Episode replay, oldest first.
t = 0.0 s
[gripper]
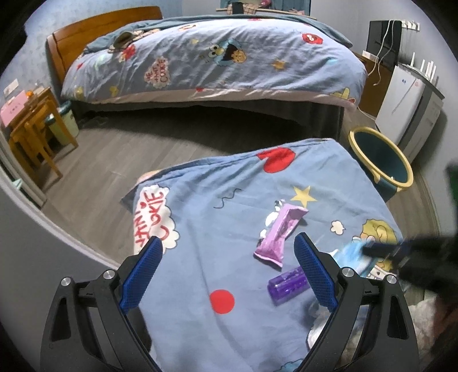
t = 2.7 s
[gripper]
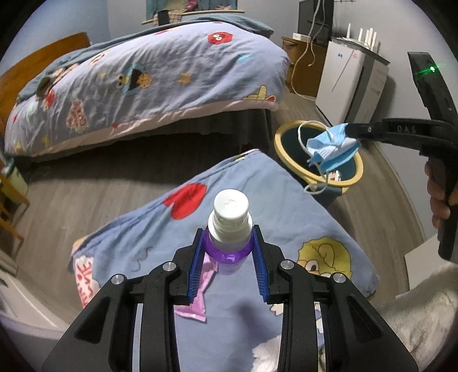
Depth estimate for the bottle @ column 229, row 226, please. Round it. ~8 cm.
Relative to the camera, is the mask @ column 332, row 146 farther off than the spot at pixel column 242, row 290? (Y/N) N.
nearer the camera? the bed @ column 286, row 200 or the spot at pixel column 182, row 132 The bed @ column 286, row 200.
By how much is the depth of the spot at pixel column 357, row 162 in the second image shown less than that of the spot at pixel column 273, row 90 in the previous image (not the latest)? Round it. 11 cm.
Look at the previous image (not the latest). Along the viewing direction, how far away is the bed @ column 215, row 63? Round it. ~54 cm.
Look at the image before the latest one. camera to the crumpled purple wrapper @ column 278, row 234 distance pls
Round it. ~26 cm.
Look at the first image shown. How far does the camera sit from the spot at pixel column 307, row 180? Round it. ~34 cm.
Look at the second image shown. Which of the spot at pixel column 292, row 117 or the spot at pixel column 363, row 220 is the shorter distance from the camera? The spot at pixel column 363, row 220.
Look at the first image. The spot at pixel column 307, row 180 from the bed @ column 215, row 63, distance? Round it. ~54 cm.
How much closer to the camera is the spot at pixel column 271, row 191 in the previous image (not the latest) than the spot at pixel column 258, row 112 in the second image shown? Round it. 22 cm.
